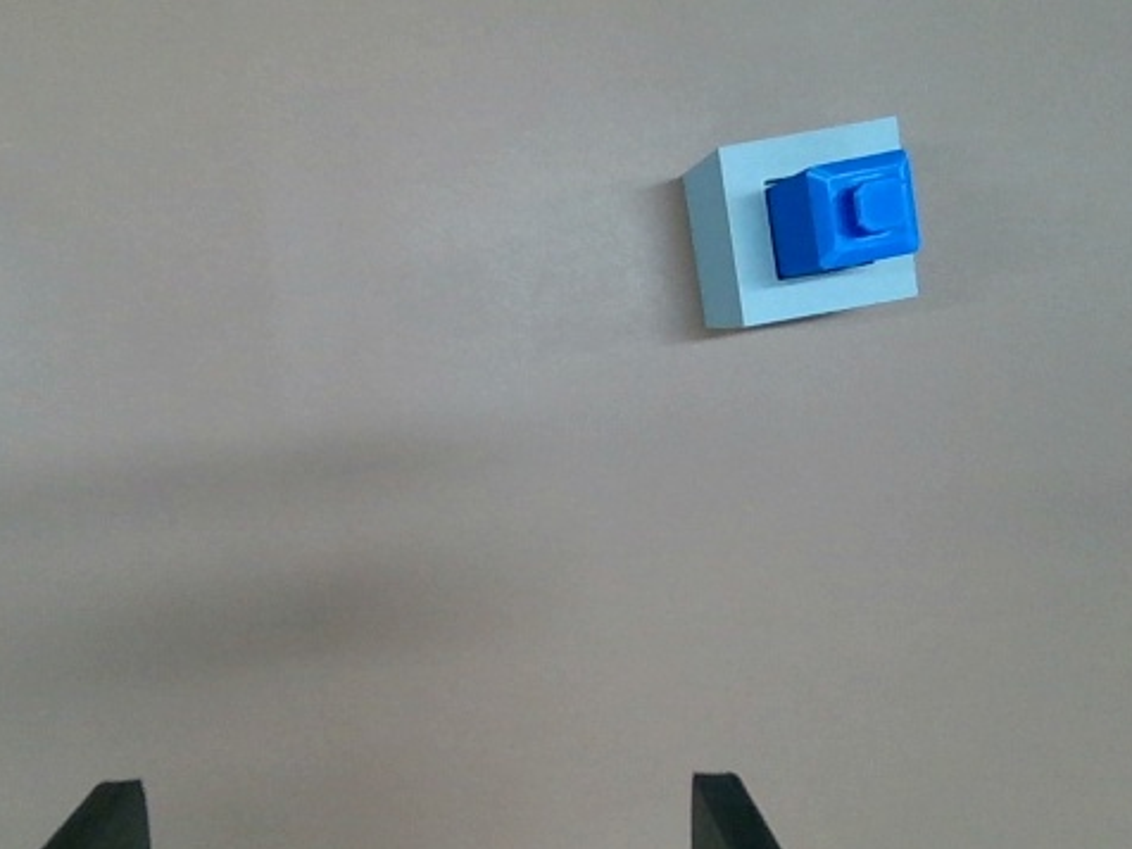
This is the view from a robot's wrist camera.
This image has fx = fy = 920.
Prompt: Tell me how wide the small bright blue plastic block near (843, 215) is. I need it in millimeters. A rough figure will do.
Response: 65 mm

